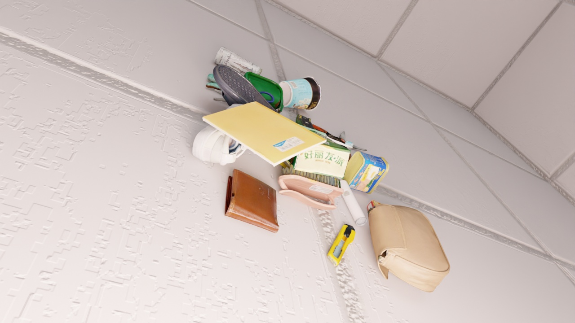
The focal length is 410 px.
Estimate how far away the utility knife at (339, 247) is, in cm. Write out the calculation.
Edge pixels: (351, 225), (331, 261)
Physical span parallel to the image plane ~ 8.2 cm
Apparent span = sqrt((351 - 331)**2 + (261 - 225)**2) = 41 px
Distance = focal length * physical span / apparent span = 410 * 8.2 / 41 = 82.0 cm
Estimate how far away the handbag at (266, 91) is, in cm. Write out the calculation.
Edge pixels: (246, 72), (282, 111)
Physical span parallel to the image plane ~ 15.2 cm
Apparent span = sqrt((282 - 246)**2 + (111 - 72)**2) = 53 px
Distance = focal length * physical span / apparent span = 410 * 15.2 / 53 = 117.6 cm
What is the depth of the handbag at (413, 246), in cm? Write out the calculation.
Edge pixels: (386, 204), (425, 291)
Physical span parallel to the image plane ~ 19.9 cm
Apparent span = sqrt((425 - 386)**2 + (291 - 204)**2) = 95 px
Distance = focal length * physical span / apparent span = 410 * 19.9 / 95 = 85.9 cm
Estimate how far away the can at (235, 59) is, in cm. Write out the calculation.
Edge pixels: (216, 53), (259, 75)
Physical span parallel to the image plane ~ 15.1 cm
Apparent span = sqrt((259 - 216)**2 + (75 - 53)**2) = 48 px
Distance = focal length * physical span / apparent span = 410 * 15.1 / 48 = 129.0 cm
